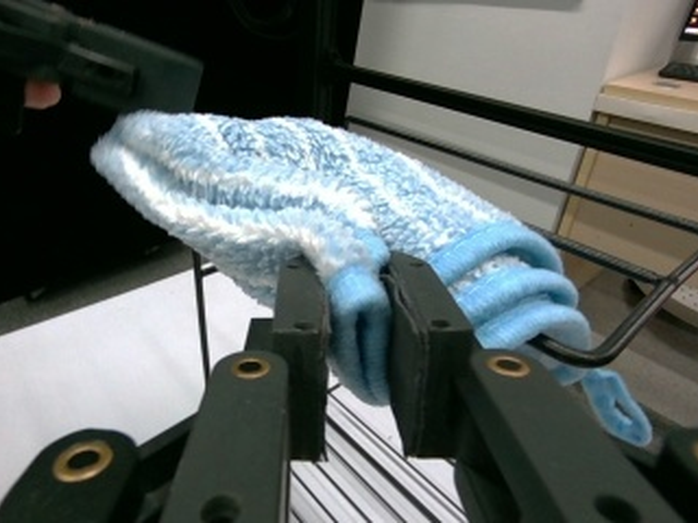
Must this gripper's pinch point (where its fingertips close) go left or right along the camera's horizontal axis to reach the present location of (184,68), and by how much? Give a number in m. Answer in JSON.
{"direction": "left", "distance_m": 0.056}

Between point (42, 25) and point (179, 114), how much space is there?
4.9 centimetres

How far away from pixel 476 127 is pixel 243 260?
1436 mm

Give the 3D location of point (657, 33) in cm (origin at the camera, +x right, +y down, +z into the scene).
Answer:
(78.7, -58.5, 127.4)

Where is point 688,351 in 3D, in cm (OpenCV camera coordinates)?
(100.5, 26.9, 148.8)

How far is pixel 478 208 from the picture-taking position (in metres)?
0.10

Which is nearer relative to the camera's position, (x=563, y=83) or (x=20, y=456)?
(x=20, y=456)

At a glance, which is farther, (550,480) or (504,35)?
(504,35)

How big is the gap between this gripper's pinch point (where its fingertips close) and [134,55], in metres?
0.11

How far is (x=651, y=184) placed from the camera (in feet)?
3.97

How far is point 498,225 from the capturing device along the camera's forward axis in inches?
4.00

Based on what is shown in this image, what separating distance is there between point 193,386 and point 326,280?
1.258 feet

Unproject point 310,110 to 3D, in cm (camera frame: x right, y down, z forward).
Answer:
(-12.2, -47.5, 147.8)

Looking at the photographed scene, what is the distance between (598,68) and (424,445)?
131.2cm

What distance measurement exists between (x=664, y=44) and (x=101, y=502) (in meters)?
1.68

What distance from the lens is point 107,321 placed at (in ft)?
1.63

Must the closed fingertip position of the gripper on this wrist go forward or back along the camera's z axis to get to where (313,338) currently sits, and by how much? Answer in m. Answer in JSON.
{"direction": "back", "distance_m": 0.040}

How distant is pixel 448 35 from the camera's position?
4.530 ft

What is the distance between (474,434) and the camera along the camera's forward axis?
0.07 m

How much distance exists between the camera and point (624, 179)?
1246 millimetres

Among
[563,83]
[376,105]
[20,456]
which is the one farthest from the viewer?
[376,105]

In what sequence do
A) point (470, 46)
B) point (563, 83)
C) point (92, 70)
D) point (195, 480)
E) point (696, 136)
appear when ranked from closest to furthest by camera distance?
point (195, 480), point (92, 70), point (696, 136), point (563, 83), point (470, 46)

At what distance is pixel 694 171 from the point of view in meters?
0.83

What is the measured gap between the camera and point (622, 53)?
1.18 meters

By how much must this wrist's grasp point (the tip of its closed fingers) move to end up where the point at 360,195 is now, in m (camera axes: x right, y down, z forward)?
(0.003, -0.022, 0.001)

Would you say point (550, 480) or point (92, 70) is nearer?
point (550, 480)

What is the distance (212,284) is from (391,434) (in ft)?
0.94
